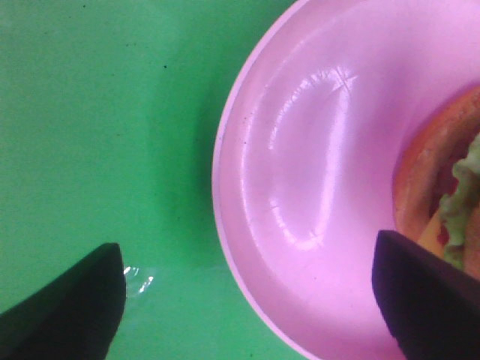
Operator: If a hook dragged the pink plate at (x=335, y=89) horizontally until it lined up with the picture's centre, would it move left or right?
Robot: Left.
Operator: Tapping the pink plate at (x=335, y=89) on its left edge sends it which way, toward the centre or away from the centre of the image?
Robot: Away from the centre.
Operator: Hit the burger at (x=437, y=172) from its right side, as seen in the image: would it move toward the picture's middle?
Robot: Yes.
